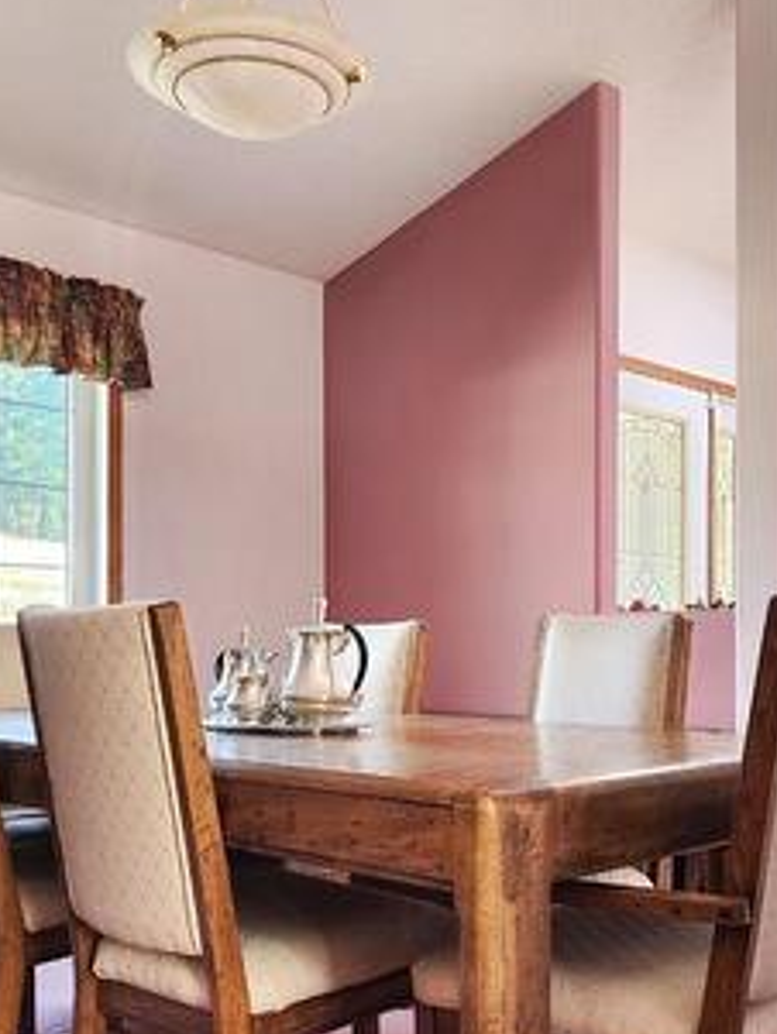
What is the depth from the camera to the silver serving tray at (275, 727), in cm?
222.2
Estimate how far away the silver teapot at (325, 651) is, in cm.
223.8
